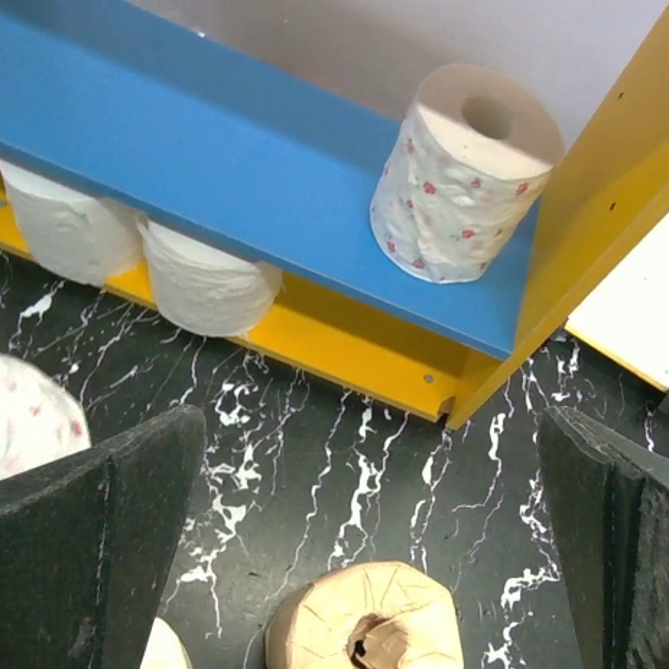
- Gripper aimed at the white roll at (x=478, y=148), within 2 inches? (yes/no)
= No.
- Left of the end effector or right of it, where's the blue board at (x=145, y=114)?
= left
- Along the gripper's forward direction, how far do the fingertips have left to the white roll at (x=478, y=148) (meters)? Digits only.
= 0.239
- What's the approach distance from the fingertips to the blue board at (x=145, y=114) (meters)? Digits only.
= 0.341
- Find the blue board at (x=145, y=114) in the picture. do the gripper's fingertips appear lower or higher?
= Lower.
